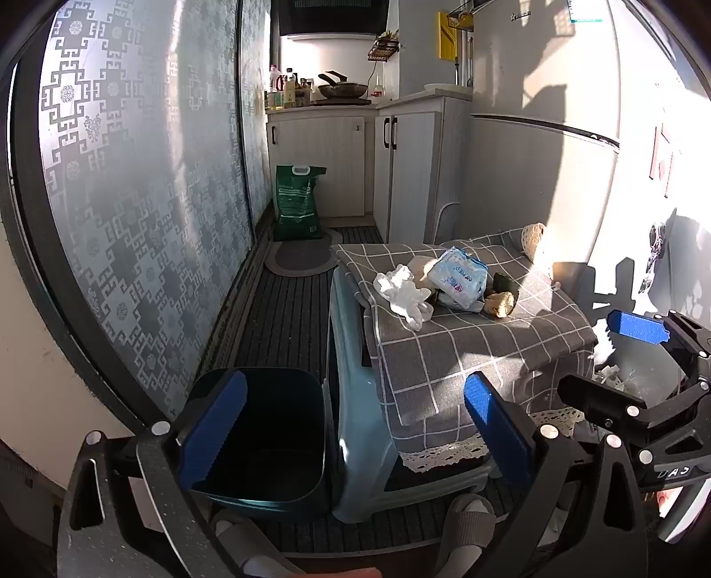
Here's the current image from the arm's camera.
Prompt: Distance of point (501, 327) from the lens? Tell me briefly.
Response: 23.9 centimetres or so.

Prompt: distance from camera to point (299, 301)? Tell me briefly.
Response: Around 103.3 centimetres.

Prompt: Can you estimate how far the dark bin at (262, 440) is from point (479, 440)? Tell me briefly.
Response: About 47.7 centimetres, straight-line.

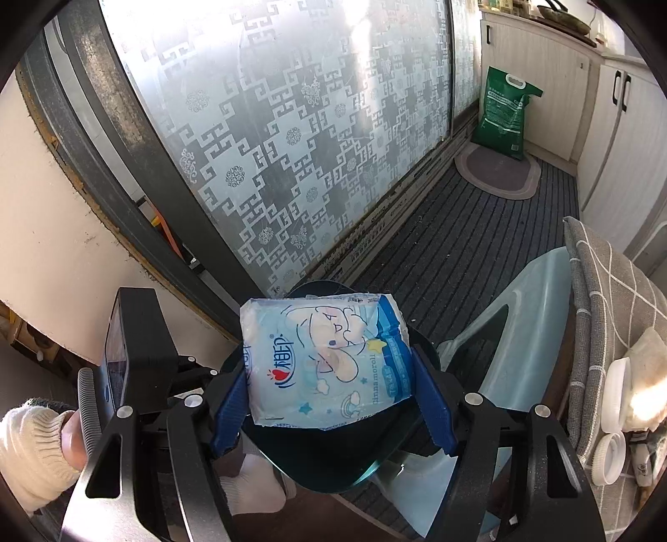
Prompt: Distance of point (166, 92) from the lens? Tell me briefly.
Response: 16.6 centimetres or so.

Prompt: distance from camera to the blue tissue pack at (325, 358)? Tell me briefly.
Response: Around 9.7 centimetres.

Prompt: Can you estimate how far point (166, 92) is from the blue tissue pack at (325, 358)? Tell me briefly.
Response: About 29.0 centimetres, straight-line.

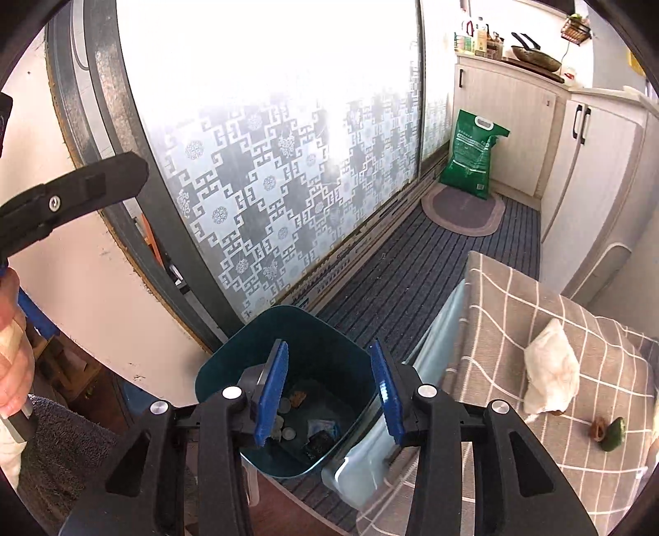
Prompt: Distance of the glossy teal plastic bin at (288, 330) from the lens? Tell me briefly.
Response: 43.4 centimetres or so.

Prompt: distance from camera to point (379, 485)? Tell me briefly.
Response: Around 10.7 centimetres.

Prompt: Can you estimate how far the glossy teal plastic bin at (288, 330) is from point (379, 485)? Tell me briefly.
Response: About 34.3 centimetres, straight-line.

